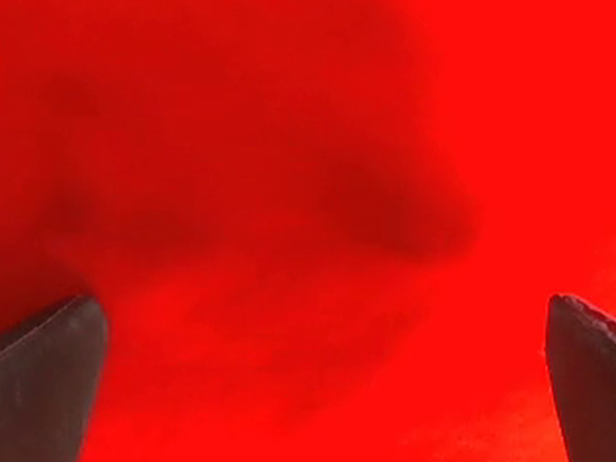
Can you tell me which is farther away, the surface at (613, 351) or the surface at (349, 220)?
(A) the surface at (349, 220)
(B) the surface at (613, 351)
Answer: A
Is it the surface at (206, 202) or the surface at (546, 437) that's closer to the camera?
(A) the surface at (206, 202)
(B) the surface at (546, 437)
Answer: A
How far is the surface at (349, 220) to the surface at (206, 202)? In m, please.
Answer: 0.028m
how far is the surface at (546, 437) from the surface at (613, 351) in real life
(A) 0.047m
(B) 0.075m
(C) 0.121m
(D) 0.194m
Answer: B
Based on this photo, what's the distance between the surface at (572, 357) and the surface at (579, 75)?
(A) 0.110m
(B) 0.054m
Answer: B
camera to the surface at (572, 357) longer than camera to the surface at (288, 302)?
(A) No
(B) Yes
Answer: A
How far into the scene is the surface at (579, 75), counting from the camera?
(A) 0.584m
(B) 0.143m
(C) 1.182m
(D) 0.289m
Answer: B
